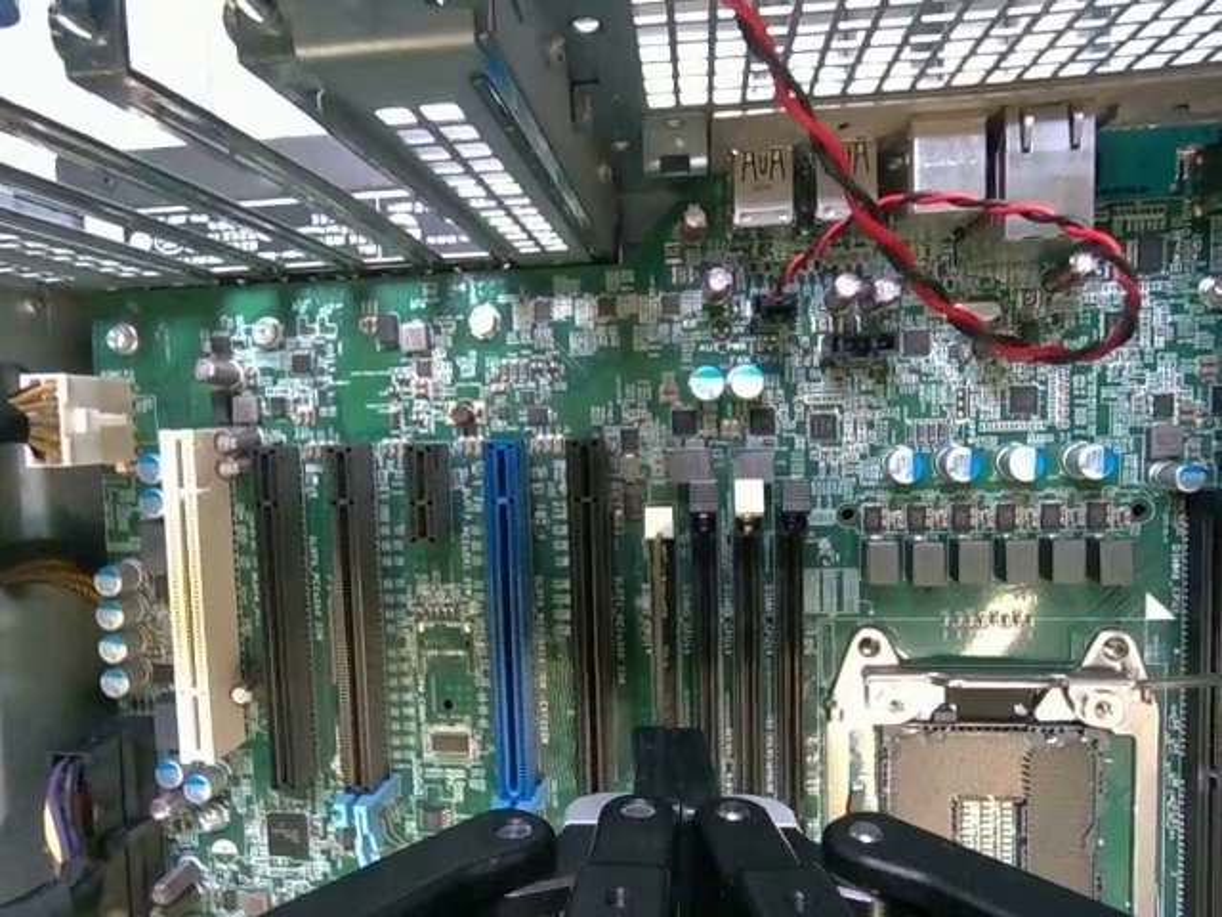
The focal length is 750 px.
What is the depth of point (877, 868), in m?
0.085
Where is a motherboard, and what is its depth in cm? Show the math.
Position in the image: (451, 530)
Endpoints: (107, 524), (1194, 524)
Size in pixels = 1194 − 107 = 1087 px
Physical size ≈ 27.7 cm
Distance from the camera = focal length × physical size ÷ size in pixels = 750 × 27.7 ÷ 1087 = 19.1 cm
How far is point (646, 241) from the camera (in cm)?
18.5
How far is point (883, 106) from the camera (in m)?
0.143
